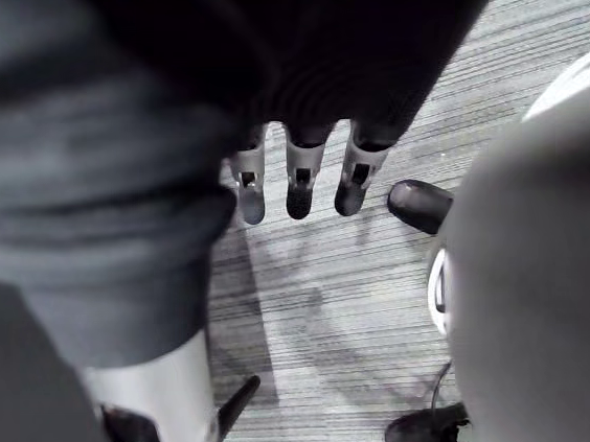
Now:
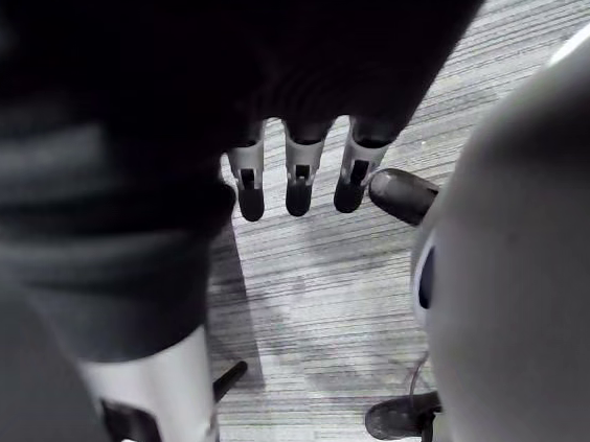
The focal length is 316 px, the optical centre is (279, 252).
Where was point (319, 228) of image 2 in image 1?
[337, 239]
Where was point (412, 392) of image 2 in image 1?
[434, 406]
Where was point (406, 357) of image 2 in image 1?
[427, 370]
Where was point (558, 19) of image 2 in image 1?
[575, 36]
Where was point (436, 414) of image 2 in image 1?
[460, 427]
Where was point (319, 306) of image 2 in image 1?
[336, 318]
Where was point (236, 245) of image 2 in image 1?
[250, 256]
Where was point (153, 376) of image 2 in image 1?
moved
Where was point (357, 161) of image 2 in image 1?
on the gripper
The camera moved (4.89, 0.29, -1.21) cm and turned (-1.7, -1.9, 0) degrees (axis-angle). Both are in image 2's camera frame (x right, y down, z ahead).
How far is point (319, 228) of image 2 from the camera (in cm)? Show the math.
Match in image 1: (337, 239)
Lens distortion: small
Without the rotation = (337, 239) rotated by (1.7, 1.9, 0) degrees = (348, 229)
Parallax in x = 348 - 319 = 29 px
Pixels from centre = 348 - 279 = 69 px
Depth = (focal length * move right - pixels from centre * move ahead) / parallax = (316 * 4.89 - 69 * (-1.21)) / 29 = (1545.24 - (-83.49)) / 29 = 1628.73 / 29 = 56.2 cm
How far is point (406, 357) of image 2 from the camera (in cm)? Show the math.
Match in image 1: (427, 370)
Lens distortion: small
Without the rotation = (427, 370) rotated by (1.7, 1.9, 0) degrees = (438, 361)
Parallax in x = 438 - 406 = 32 px
Pixels from centre = 438 - 279 = 159 px
Depth = (focal length * move right - pixels from centre * move ahead) / parallax = (316 * 4.89 - 159 * (-1.21)) / 32 = (1545.24 - (-192.39)) / 32 = 1737.63 / 32 = 54.3 cm
